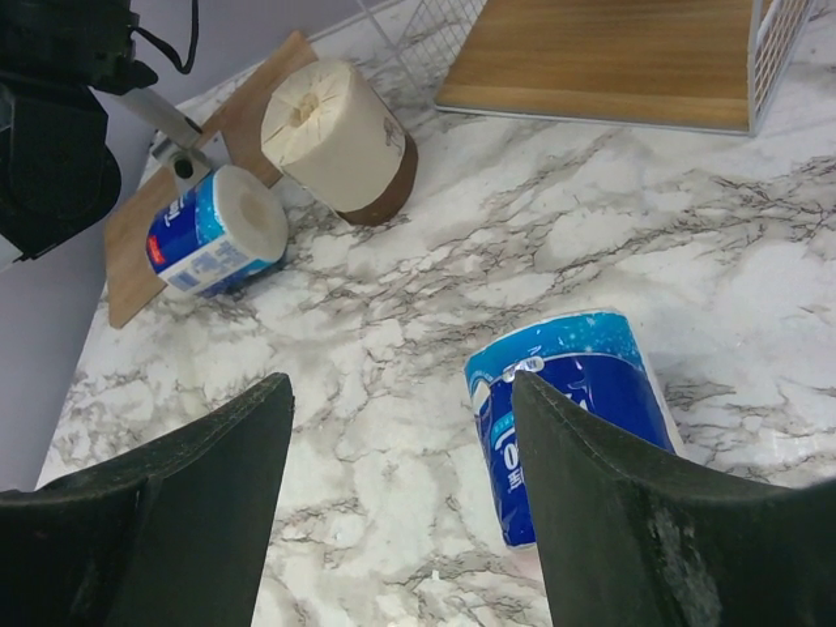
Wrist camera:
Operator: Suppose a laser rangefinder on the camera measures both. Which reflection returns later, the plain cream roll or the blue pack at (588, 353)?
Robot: The plain cream roll
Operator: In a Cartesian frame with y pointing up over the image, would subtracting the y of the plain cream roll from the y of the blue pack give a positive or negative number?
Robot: Negative
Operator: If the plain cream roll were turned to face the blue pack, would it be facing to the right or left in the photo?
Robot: Right
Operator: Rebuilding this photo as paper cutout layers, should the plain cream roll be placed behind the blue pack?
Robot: Yes
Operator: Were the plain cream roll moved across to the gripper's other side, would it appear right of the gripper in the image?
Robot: Yes
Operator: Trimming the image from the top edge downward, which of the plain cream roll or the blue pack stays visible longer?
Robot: The blue pack
